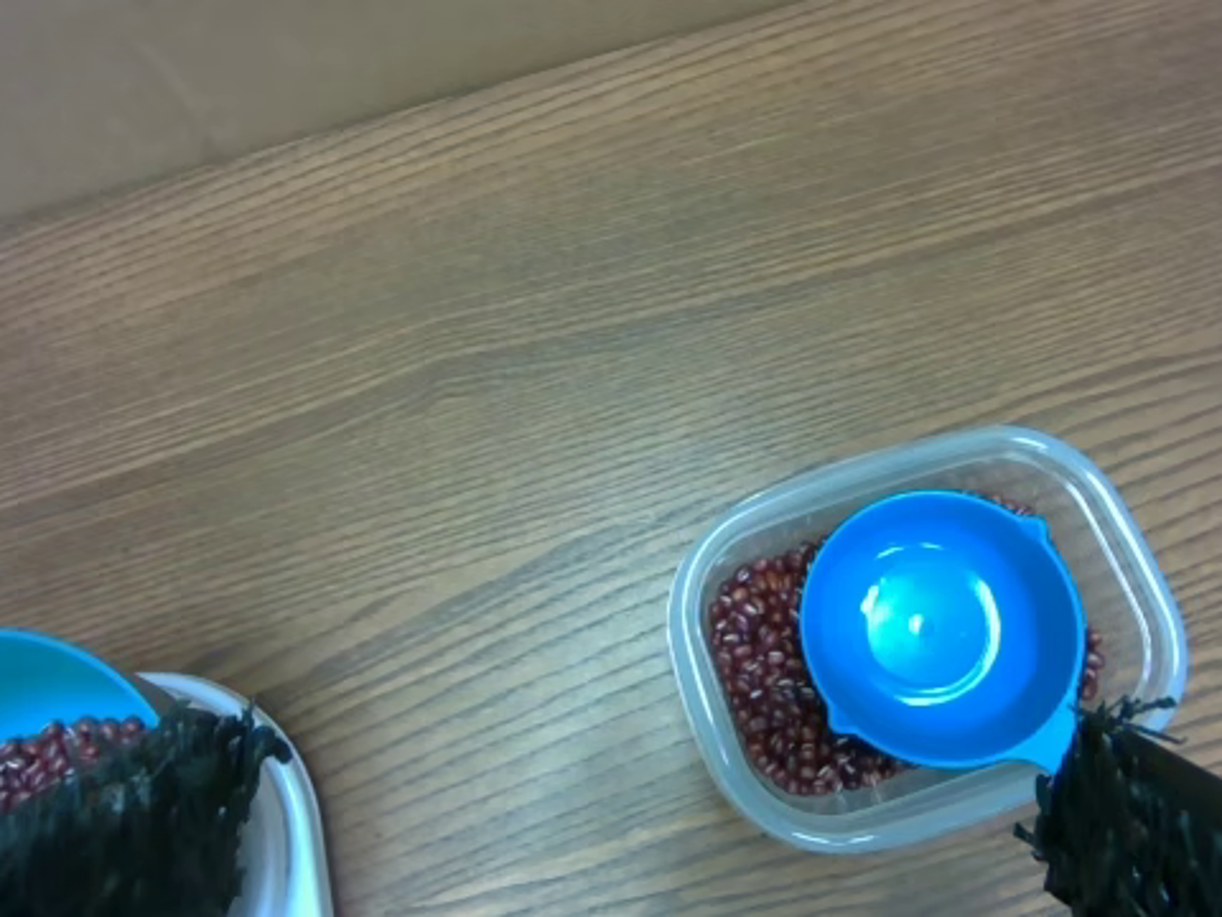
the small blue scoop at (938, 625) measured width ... 0.088 m
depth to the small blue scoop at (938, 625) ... 0.290 m
